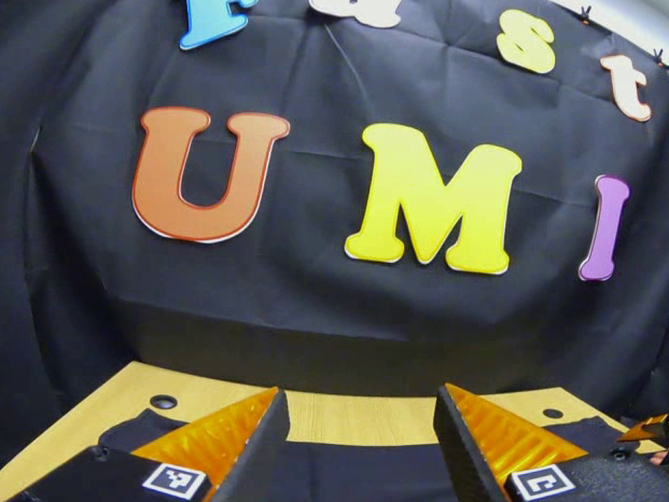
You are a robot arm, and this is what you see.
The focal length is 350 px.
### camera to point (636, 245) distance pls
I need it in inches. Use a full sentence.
From the viewpoint of this photo, point (636, 245) is 26.1in away.

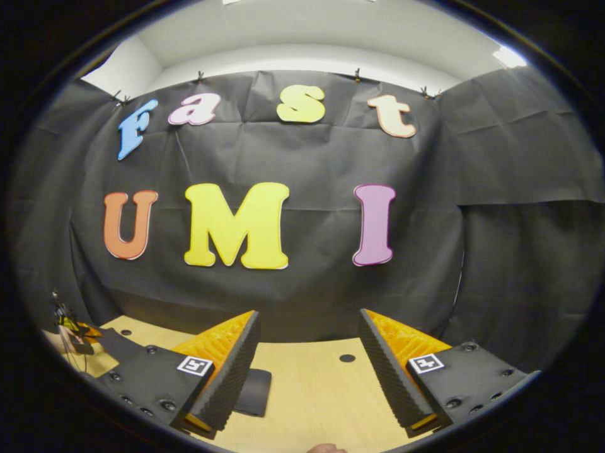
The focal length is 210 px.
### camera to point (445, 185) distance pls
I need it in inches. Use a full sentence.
From the viewpoint of this photo, point (445, 185) is 29.2in away.

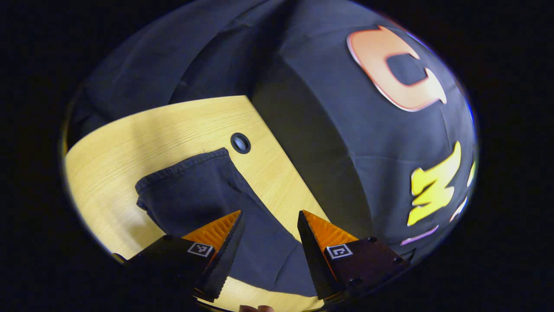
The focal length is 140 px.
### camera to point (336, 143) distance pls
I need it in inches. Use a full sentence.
From the viewpoint of this photo, point (336, 143) is 12.1in away.

